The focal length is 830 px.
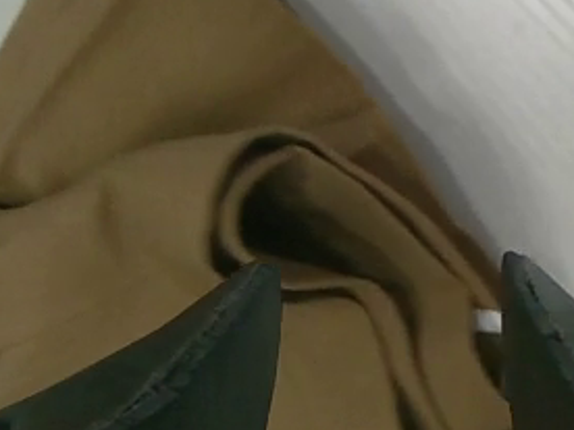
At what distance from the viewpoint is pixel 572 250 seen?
26.7 cm

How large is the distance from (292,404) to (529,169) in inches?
4.43

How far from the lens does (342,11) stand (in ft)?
0.986

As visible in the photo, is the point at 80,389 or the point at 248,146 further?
the point at 248,146

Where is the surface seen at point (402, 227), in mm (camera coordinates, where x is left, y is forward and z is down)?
(-36, 253, 4)

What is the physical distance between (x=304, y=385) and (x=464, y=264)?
0.225 ft

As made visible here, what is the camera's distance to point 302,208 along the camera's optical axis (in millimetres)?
259

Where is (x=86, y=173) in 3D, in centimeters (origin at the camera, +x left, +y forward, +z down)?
(7.6, 33.4, -1.6)

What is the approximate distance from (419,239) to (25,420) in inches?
7.38

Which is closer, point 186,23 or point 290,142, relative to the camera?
point 290,142

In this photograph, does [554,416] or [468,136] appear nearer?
[554,416]

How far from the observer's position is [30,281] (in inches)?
12.74

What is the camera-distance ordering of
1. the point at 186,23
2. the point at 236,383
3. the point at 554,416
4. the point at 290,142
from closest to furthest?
the point at 554,416, the point at 236,383, the point at 290,142, the point at 186,23

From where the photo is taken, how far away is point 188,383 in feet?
0.312

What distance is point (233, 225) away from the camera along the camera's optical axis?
24.8cm

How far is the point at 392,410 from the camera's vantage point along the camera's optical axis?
266 mm

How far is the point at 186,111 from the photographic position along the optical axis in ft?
1.007

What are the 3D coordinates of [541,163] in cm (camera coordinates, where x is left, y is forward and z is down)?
(-8.6, 26.9, -1.7)

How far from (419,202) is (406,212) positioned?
20 millimetres

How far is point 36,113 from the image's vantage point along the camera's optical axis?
34.4cm

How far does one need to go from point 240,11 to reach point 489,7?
0.088 meters

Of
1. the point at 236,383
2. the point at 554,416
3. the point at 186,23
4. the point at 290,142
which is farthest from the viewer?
the point at 186,23

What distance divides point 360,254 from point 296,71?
70mm
